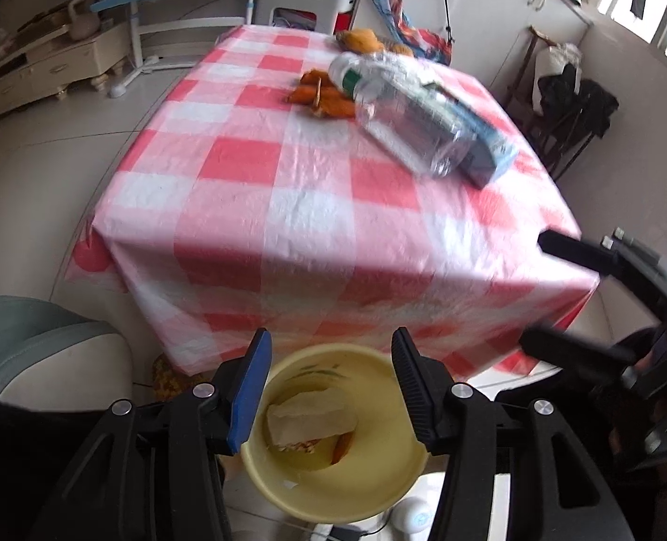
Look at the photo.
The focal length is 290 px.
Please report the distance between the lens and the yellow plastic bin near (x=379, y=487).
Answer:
29.9 cm.
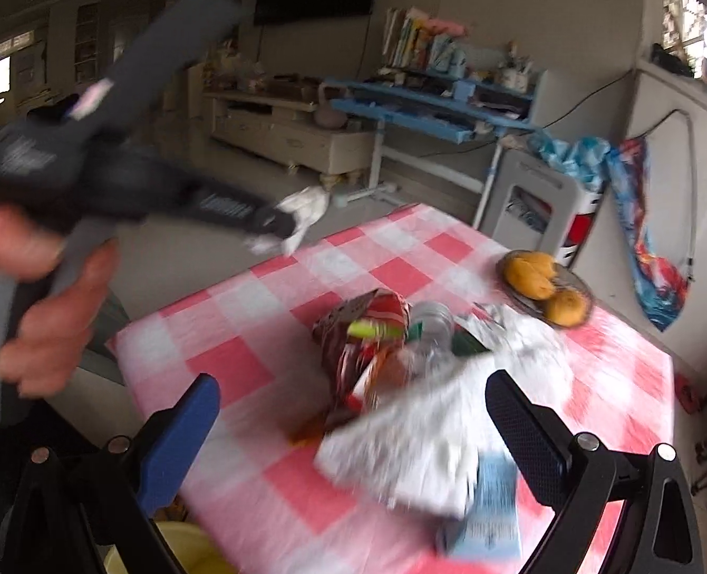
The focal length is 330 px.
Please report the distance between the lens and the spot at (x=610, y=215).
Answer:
83.4 cm.
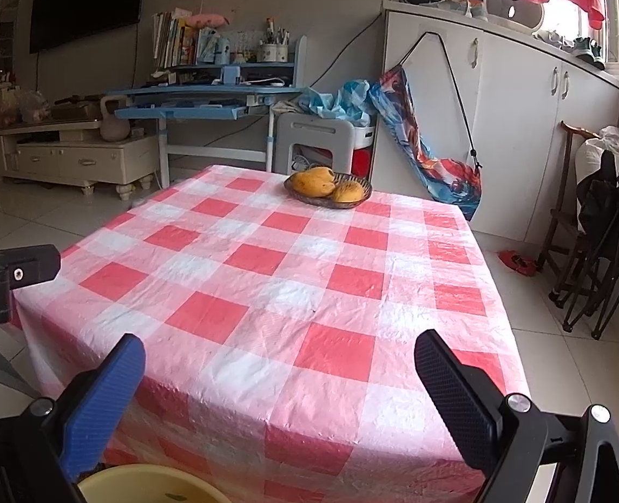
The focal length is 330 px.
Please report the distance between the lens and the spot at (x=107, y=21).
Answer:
132.2 cm.
